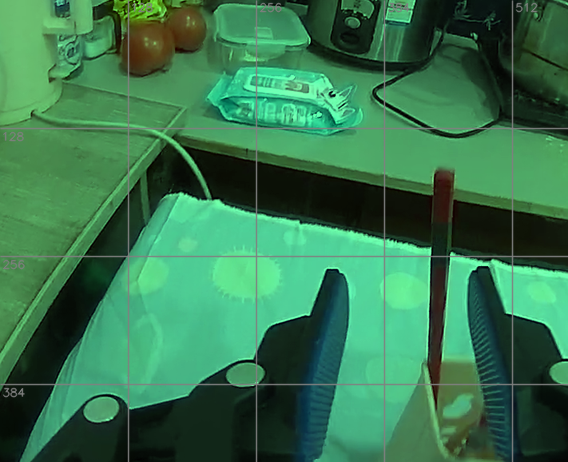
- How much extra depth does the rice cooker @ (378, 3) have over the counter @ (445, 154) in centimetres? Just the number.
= 9.5
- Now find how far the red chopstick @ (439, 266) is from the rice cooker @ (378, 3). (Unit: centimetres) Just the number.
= 65.7
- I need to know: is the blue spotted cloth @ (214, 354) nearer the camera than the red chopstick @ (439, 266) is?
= No
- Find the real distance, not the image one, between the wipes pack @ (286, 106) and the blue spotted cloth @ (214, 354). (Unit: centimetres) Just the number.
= 34.8
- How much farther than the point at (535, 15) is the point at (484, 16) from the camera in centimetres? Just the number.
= 33.5
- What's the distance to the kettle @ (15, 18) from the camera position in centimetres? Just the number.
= 45.1
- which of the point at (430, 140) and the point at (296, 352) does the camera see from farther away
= point at (430, 140)
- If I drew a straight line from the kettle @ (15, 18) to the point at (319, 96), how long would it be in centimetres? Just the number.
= 40.3
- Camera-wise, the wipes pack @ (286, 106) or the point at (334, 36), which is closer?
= wipes pack @ (286, 106)
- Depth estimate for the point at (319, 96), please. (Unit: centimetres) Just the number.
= 63.2
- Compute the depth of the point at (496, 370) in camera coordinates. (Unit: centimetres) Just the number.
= 8.3
